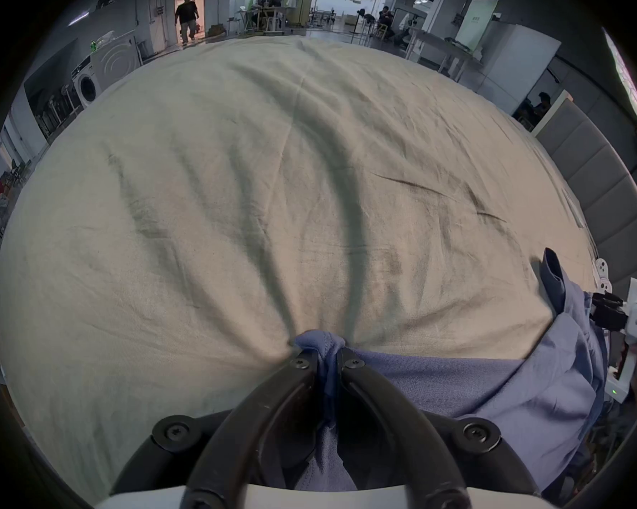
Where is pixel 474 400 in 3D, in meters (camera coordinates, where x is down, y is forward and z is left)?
(0.098, 0.085, -0.105)

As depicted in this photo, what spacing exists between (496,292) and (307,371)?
14.9 cm

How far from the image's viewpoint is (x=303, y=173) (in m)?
0.130

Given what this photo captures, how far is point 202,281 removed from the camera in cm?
9.4

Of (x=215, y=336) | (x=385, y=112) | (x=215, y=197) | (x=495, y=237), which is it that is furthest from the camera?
(x=385, y=112)

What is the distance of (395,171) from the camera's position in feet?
0.475

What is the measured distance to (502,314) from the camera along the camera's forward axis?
0.109 m

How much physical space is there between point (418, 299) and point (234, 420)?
0.107 metres

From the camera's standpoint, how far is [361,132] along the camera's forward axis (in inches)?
6.31

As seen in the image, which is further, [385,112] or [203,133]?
[385,112]

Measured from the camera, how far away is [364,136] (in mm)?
159

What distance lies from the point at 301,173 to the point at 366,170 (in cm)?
4.8

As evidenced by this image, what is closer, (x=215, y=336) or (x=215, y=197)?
(x=215, y=336)

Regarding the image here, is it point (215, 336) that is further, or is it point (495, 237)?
point (495, 237)

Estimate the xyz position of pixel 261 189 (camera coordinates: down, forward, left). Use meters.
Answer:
(-0.041, 0.121, 0.036)

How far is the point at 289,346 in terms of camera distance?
93mm

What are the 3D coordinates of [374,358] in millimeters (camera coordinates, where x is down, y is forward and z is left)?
(56, 98, -30)

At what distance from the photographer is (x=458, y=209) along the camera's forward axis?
0.461 ft

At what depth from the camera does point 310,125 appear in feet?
0.506

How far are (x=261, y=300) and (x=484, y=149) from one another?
347mm

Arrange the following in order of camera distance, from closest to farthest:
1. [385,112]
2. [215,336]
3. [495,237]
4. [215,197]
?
[215,336], [215,197], [495,237], [385,112]

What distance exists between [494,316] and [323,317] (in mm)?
128

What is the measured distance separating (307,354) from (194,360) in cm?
5.6
